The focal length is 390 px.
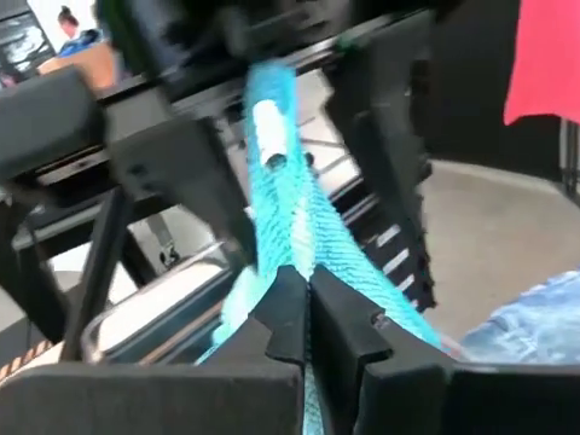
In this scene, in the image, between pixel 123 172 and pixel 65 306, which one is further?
pixel 65 306

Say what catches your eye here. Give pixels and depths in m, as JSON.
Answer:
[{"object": "blue towel", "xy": [297, 230], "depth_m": 0.113}]

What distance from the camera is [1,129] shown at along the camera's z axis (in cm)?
10.1

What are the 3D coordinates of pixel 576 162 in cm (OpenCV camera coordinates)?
(112.4, -21.6, 158.4)

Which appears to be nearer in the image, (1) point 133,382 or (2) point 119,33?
(1) point 133,382

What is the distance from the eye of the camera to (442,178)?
196.5 centimetres

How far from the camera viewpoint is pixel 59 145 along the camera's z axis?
106 millimetres

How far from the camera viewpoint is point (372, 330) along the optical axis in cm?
6.9

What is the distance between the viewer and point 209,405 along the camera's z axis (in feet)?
0.114

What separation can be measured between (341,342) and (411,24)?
12.2 centimetres

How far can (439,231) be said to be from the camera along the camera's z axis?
163.3 centimetres

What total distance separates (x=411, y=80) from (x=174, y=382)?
14.5 centimetres

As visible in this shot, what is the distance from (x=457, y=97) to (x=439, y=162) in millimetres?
372

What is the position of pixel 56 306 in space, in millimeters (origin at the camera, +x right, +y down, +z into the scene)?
(-424, 161, 683)

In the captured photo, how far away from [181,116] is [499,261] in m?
1.500

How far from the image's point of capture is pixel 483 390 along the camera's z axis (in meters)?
0.035

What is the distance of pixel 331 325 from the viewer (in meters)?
0.077

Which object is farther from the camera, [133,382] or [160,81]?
[160,81]
